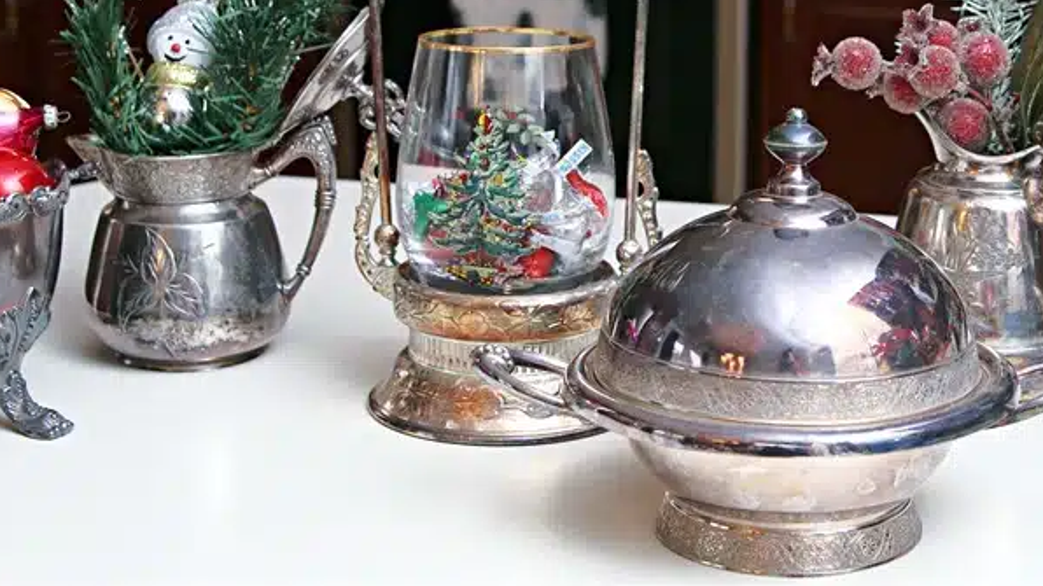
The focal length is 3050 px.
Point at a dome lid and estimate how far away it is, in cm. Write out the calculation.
Pixel: (784, 294)
Opposite edges: (613, 301), (952, 287)
Span in pixels = sqrt((952 - 613)^2 + (301 - 287)^2) = 339 px
Actual span: about 13.5 cm
Distance from the camera = focal length * actual span / span in pixels = 3050 * 13.5 / 339 = 121.5 cm
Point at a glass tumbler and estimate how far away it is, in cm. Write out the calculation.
Pixel: (506, 158)
Opposite edges: (503, 291), (506, 28)
Span in pixels = sqrt((506 - 503)^2 + (291 - 28)^2) = 263 px
Actual span: about 11.9 cm
Distance from the camera = focal length * actual span / span in pixels = 3050 * 11.9 / 263 = 138.0 cm
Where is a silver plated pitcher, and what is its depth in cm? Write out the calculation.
Pixel: (198, 251)
Opposite edges: (104, 341), (328, 125)
Span in pixels = sqrt((328 - 104)^2 + (341 - 125)^2) = 311 px
Actual span: about 14.8 cm
Distance from the camera = focal length * actual span / span in pixels = 3050 * 14.8 / 311 = 145.1 cm
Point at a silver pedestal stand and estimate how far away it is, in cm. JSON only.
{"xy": [492, 317], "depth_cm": 136.9}
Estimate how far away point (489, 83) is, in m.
1.377
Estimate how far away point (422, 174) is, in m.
1.386
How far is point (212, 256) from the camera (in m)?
1.445
